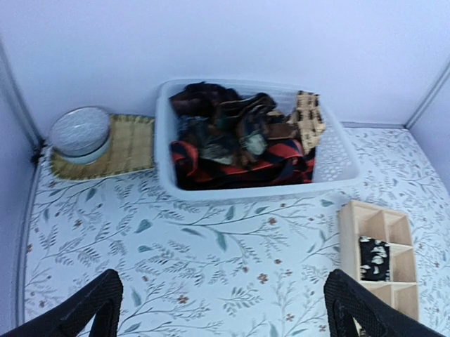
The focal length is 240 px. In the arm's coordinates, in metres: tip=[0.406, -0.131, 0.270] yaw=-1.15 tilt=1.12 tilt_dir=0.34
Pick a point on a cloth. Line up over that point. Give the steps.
Cloth: at (374, 249)
Going straight down, the gripper lands at: (194, 313)
Error right in the picture ~ 0.289 m
Error up in the picture ~ 0.077 m
Picture right, in the arm's axes = (cos(yaw), sin(yaw)) = (cos(-1.15), sin(-1.15)) = (0.408, -0.913)
Picture up, in the arm's axes = (-sin(yaw), cos(yaw)) = (0.913, 0.408)
Move = error right * picture right + error up * picture up = 0.289 * (0.408, -0.913) + 0.077 * (0.913, 0.408) = (0.188, -0.232) m
Target = tip + move = (0.406, -0.131) + (0.188, -0.232) = (0.594, -0.363) m
Length of the move = sqrt(0.188**2 + (-0.232)**2) = 0.299 m
Lined up to begin with (within 0.02 m)? 0.299 >= 0.02, so no
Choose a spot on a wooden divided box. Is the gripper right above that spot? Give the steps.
Wooden divided box: at (364, 219)
Going straight down, the gripper lands at: (194, 313)
Error right in the picture ~ 0.325 m
Error up in the picture ~ 0.156 m
Picture right, in the arm's axes = (cos(yaw), sin(yaw)) = (cos(-1.15), sin(-1.15)) = (0.408, -0.913)
Picture up, in the arm's axes = (-sin(yaw), cos(yaw)) = (0.913, 0.408)
Move = error right * picture right + error up * picture up = 0.325 * (0.408, -0.913) + 0.156 * (0.913, 0.408) = (0.275, -0.233) m
Target = tip + move = (0.406, -0.131) + (0.275, -0.233) = (0.681, -0.364) m
Length of the move = sqrt(0.275**2 + (-0.233)**2) = 0.360 m
Lined up (within 0.02 m)? 0.360 >= 0.02, so no
